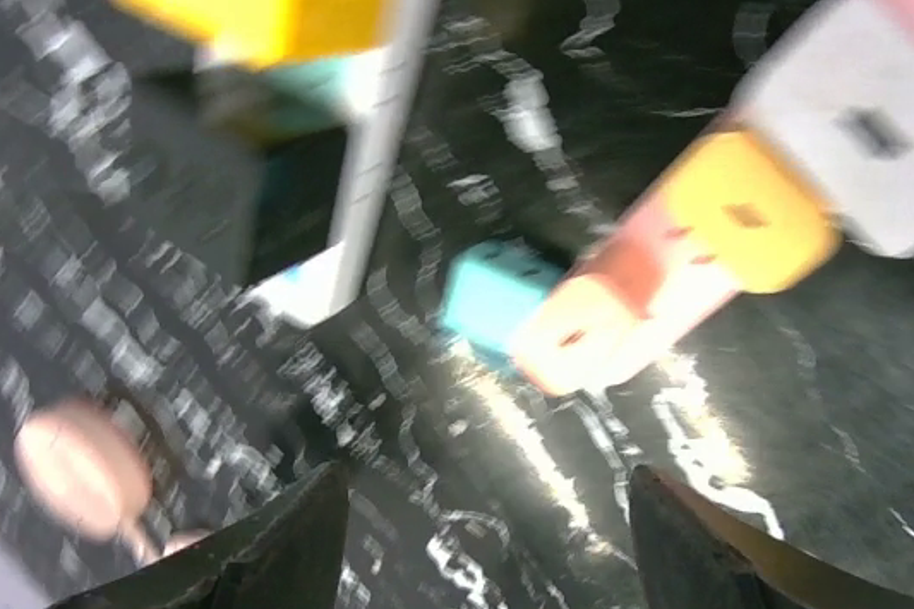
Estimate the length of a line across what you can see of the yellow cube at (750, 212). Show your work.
Real size ≈ 4.6 cm
Endpoints: (688, 150), (809, 272)
Apparent size = sqrt((809 - 688)^2 + (272 - 150)^2) = 172 px
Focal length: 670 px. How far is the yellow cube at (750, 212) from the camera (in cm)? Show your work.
Depth = focal length * real size / apparent size = 670 * 4.6 / 172 = 17.9 cm
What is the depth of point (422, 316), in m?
0.325
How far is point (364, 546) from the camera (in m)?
0.425
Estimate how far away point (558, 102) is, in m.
0.253
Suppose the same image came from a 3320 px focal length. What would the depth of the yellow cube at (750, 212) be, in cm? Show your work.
Depth = focal length * real size / apparent size = 3320 * 4.6 / 172 = 88.8 cm
